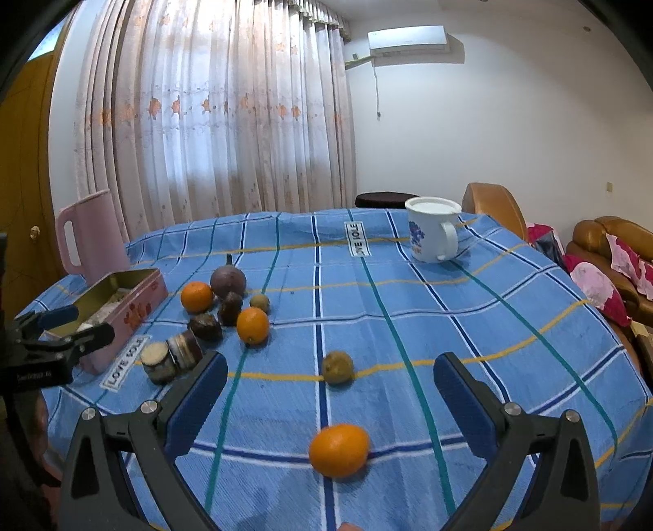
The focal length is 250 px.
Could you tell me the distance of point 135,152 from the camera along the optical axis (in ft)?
2.619

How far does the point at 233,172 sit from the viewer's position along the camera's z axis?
1378 mm

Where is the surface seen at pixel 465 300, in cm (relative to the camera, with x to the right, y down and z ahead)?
(17.7, 2.5, 29.0)

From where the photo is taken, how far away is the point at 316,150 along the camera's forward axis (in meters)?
1.982

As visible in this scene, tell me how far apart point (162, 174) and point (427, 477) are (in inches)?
55.01

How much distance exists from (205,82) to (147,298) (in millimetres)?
1398

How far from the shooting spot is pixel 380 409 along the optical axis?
0.168m

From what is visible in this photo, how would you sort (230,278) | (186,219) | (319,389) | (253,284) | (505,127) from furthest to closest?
(505,127)
(186,219)
(253,284)
(230,278)
(319,389)

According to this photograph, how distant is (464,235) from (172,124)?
1397mm

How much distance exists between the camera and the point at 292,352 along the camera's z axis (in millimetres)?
234

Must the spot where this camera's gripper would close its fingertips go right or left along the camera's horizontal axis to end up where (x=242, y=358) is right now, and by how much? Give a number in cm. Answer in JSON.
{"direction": "left", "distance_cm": 8.6}

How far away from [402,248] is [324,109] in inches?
80.90

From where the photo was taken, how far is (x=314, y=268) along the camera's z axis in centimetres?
40.5

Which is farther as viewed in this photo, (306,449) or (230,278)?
(230,278)

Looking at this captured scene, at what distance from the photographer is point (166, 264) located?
18.61 inches

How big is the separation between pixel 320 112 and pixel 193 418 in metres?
2.349

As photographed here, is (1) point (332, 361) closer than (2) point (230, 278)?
Yes

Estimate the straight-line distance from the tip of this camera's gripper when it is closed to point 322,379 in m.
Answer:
0.086

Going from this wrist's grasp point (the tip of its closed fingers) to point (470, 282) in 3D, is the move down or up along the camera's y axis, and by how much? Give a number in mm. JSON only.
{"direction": "up", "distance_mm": 35}

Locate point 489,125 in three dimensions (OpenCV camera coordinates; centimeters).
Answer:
(150.5, -146.4, 166.0)

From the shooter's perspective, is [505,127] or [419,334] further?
[505,127]

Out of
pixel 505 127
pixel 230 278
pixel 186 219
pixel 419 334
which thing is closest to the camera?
pixel 419 334

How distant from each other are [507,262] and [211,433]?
409 mm

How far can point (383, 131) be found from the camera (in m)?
2.206

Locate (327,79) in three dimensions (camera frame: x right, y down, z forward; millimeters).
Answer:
(-15, -1876, 1777)

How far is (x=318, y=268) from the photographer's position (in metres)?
0.404

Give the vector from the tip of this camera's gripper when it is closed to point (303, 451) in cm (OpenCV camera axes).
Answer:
(-1.8, 8.0, 1.3)
